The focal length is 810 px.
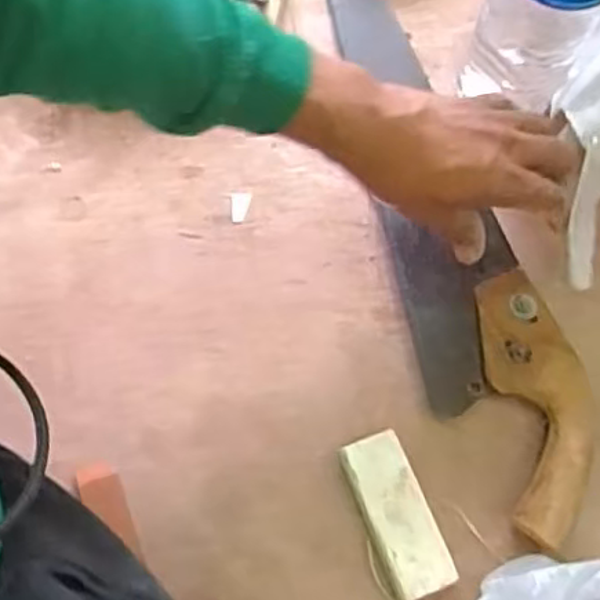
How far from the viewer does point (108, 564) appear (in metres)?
0.42

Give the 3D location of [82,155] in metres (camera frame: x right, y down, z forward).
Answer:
(-0.167, -0.111, 0.614)

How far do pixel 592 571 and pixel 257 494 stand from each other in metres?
0.21

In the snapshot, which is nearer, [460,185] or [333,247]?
[460,185]

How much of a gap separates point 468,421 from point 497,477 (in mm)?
41

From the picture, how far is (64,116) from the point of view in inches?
24.51

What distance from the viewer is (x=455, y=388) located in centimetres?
56.7

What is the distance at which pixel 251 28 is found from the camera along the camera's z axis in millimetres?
414

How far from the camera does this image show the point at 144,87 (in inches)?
15.89

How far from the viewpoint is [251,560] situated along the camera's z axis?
533mm

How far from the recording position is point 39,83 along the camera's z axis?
38.6 centimetres

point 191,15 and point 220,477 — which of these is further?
point 220,477

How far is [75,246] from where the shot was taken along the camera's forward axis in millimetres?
593

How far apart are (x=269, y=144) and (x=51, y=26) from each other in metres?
0.28

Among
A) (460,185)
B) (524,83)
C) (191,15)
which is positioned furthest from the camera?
(524,83)

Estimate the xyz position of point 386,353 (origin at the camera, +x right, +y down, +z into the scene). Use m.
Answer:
(0.061, 0.038, 0.578)

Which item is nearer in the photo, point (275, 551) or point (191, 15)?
point (191, 15)

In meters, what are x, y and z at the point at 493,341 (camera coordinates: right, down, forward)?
(0.134, 0.028, 0.572)

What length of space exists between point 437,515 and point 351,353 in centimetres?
12.2

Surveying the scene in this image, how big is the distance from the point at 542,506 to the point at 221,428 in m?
0.21

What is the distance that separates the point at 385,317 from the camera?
0.59m

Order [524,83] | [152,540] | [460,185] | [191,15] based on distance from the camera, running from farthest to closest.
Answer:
[524,83]
[152,540]
[460,185]
[191,15]

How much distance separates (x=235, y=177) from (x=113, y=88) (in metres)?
0.22
